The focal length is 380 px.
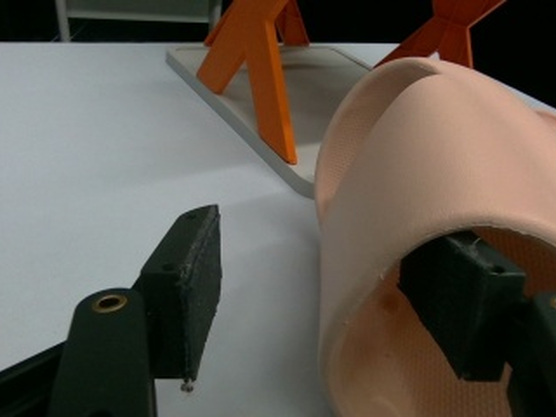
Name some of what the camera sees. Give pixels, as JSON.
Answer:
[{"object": "slipper", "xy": [449, 148]}]

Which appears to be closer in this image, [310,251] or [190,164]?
[310,251]

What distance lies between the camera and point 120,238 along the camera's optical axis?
189 millimetres

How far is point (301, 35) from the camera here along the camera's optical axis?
1.527ft

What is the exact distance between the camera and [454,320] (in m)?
0.072

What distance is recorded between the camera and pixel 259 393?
5.66 inches

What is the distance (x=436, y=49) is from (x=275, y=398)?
0.383 metres

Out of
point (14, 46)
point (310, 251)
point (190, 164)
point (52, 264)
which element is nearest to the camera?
point (52, 264)

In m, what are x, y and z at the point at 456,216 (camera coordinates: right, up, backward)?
(0.033, -0.001, -0.070)

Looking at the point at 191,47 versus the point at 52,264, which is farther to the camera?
the point at 191,47

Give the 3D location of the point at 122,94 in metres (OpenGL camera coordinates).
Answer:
(-0.127, 0.093, -0.307)

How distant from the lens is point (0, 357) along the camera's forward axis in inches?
5.32

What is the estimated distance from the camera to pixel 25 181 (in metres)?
0.207

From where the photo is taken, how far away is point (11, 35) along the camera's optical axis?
4.229ft

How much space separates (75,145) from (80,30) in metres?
2.115

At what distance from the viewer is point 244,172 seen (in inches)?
10.06

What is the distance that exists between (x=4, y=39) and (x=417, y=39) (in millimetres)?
1458

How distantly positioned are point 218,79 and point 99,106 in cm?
9.2
